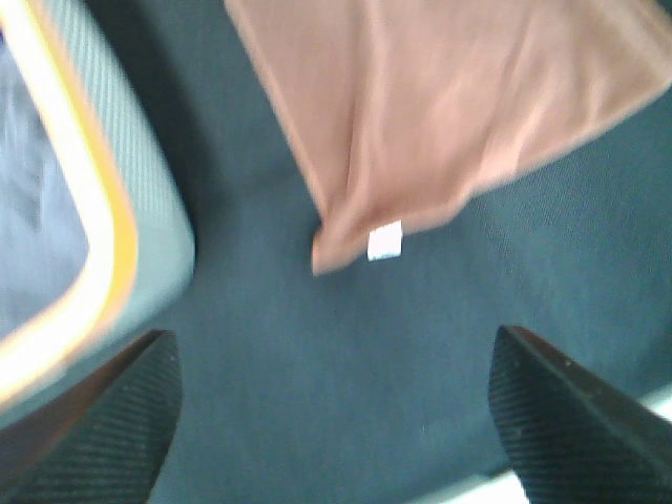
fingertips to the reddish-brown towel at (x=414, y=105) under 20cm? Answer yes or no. no
